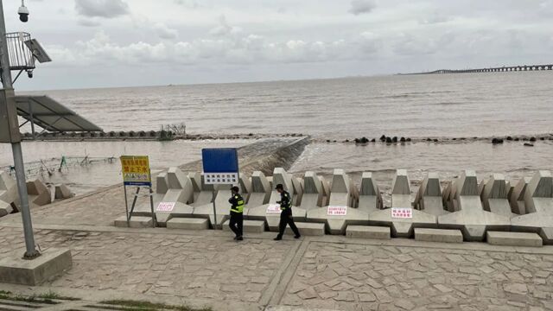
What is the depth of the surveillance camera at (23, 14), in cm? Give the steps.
Opposite edges: (21, 4), (25, 22)
Actual size ≈ 32.9 cm
Size in pixels = √((25 - 21)² + (22 - 4)²) = 18 px
Focal length ≈ 420 px
Depth = focal length × actual size / size in pixels = 420 × 32.9 / 18 = 767.7 cm
